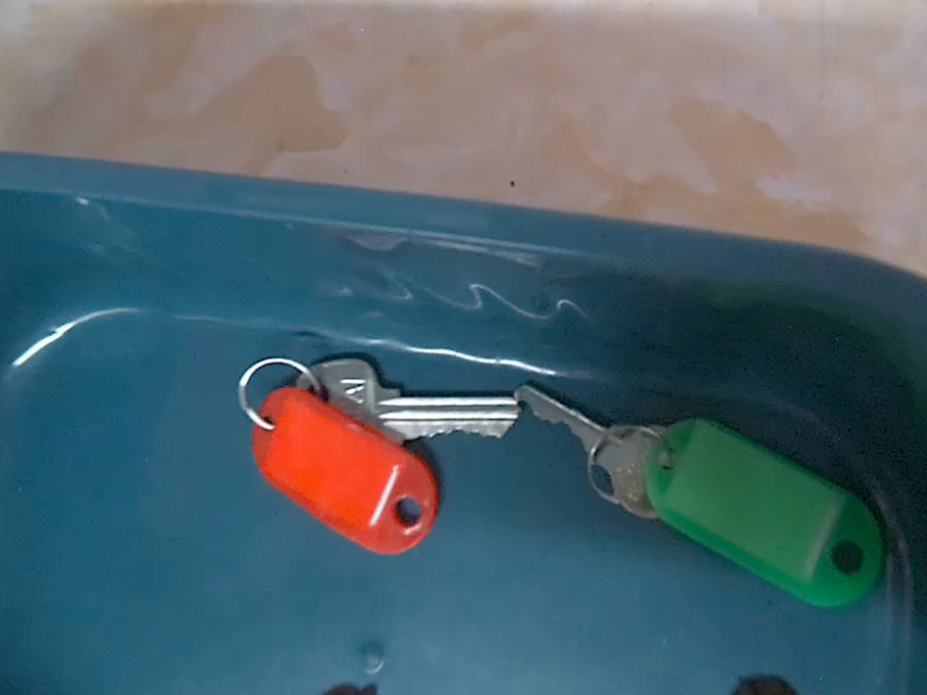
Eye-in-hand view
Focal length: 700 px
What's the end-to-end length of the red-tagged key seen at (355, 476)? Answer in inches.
1.7 inches.
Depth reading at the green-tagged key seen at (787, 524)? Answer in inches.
5.6 inches.
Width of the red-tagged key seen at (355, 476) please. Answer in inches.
0.9 inches.
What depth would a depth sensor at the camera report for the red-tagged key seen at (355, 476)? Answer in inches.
6.2 inches.
